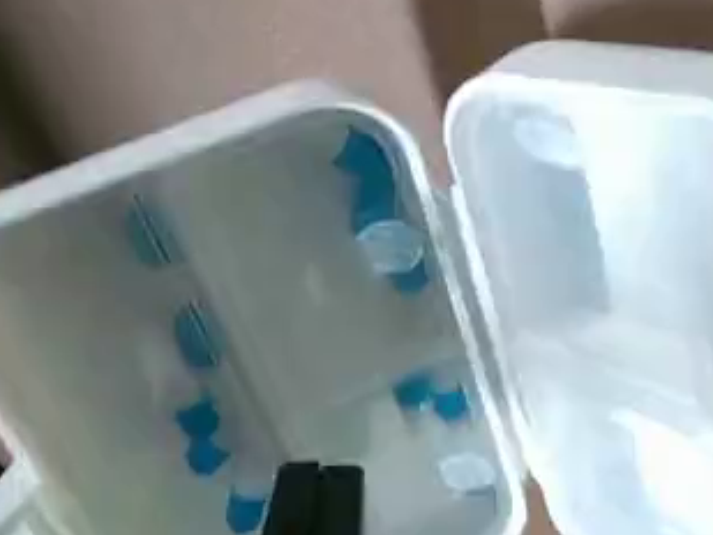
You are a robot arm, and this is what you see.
The surface at (580, 367) sits 13.9 cm from the camera.
The distance of the surface at (614, 192) from the surface at (398, 63) is about 5.3 cm.
Between the surface at (531, 351) and the surface at (614, 192), the one that lies farther from the camera is the surface at (531, 351).
Out of the surface at (243, 476) and the surface at (430, 70), the one further from the camera is the surface at (243, 476).
